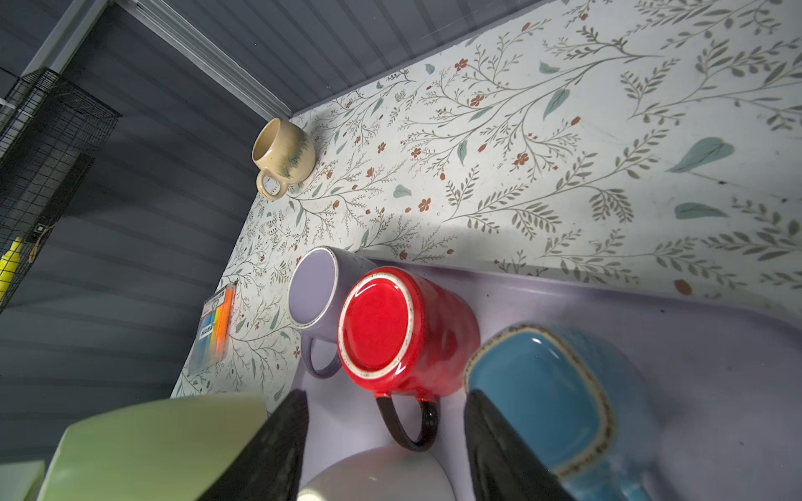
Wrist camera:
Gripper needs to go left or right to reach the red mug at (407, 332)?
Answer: right
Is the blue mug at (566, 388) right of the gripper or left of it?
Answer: right
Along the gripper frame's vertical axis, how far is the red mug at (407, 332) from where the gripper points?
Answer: down by 39 mm
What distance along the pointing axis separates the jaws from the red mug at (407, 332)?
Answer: 73 mm
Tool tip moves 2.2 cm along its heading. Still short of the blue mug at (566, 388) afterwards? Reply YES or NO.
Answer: NO
